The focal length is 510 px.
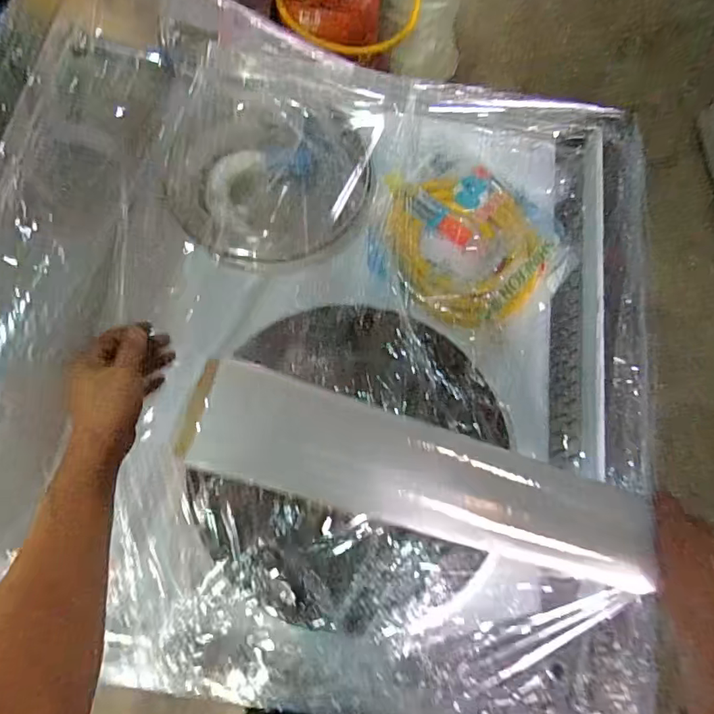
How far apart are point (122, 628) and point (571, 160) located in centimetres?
91.1

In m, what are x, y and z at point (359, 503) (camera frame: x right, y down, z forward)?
(0.003, 0.166, 0.578)

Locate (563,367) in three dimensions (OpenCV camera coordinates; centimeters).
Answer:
(31.1, 1.5, 77.2)

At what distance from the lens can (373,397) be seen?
62.6 cm

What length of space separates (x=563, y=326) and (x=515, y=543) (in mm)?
362

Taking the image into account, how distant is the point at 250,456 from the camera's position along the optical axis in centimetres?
57.2

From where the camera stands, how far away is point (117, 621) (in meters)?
0.55

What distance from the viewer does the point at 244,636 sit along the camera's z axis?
0.57 meters

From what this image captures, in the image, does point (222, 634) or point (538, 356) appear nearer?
point (222, 634)

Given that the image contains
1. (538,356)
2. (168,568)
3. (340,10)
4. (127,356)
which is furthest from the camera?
(340,10)

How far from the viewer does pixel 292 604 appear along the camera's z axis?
56.6 cm

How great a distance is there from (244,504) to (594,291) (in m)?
0.57

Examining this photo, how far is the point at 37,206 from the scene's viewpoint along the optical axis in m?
0.47

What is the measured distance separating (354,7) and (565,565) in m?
1.52

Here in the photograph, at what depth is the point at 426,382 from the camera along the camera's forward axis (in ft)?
2.09

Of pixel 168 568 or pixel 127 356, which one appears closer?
pixel 127 356

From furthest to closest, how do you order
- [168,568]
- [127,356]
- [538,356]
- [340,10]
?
[340,10] > [538,356] > [168,568] > [127,356]

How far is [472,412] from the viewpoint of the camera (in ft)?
2.05

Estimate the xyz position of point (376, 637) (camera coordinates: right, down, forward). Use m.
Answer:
(0.021, 0.309, 0.565)

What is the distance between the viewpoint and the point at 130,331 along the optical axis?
0.53 metres

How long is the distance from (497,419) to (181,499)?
381mm

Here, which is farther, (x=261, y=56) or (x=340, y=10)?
(x=340, y=10)

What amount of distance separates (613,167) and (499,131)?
19.1 cm
